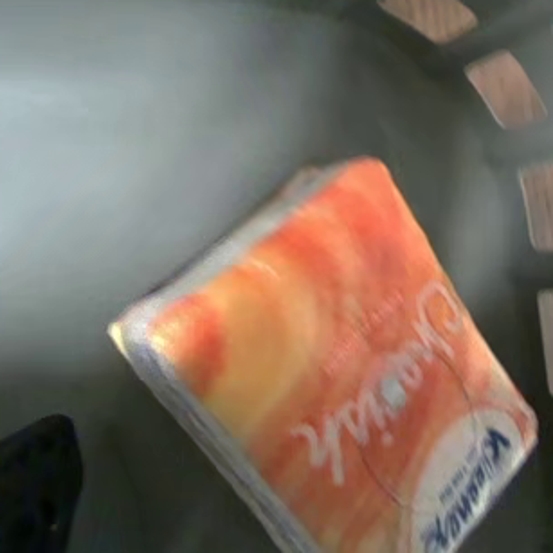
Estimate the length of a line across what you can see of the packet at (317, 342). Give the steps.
Real span: about 7.0 cm
Edge pixels: (232, 234), (466, 533)
Span in pixels = sqrt((466 - 232)^2 + (533 - 234)^2) = 380 px
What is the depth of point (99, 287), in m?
0.105
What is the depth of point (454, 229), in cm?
14.4
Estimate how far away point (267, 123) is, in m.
0.120
